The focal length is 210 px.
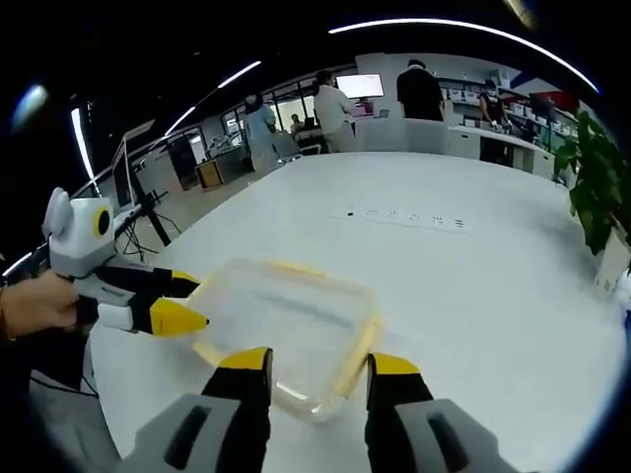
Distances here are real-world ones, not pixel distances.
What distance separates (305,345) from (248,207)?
487 mm

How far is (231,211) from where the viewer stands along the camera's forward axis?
579mm

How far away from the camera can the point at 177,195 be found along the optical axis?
4.679 metres

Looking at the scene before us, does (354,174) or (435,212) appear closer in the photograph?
(435,212)

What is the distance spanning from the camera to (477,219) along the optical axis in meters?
0.310

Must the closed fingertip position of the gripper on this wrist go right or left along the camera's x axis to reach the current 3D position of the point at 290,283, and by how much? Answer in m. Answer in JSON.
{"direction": "left", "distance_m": 0.041}

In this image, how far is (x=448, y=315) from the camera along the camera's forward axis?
187 mm

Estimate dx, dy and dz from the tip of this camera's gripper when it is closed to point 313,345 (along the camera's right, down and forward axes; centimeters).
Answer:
(-1.5, 2.7, 4.4)

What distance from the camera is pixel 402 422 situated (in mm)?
45

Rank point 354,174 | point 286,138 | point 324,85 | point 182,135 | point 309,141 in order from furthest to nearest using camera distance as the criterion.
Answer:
point 182,135 > point 309,141 > point 286,138 > point 324,85 > point 354,174

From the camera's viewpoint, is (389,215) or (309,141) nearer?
(389,215)

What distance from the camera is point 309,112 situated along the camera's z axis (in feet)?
12.600

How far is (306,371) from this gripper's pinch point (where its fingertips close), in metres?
0.055

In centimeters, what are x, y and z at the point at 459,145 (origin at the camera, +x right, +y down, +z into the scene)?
(157.7, -119.6, 167.6)

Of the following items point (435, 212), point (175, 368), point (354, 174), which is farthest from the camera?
point (354, 174)

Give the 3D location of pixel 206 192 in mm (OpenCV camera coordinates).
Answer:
(-2421, -1317, 3937)

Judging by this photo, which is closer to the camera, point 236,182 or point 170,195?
point 236,182

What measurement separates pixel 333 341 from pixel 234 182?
4.376m

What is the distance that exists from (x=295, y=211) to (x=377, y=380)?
0.426 m

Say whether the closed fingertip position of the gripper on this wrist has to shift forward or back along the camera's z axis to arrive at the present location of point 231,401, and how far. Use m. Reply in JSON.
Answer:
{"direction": "back", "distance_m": 0.071}

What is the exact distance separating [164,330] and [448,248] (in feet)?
1.163

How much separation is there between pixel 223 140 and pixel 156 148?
2144mm

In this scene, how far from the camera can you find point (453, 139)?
5.529ft

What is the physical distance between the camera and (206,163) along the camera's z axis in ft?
12.635

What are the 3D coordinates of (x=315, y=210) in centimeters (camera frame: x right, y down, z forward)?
(-0.6, -9.4, 45.1)

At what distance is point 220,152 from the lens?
13.699 feet

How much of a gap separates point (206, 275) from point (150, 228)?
4253mm
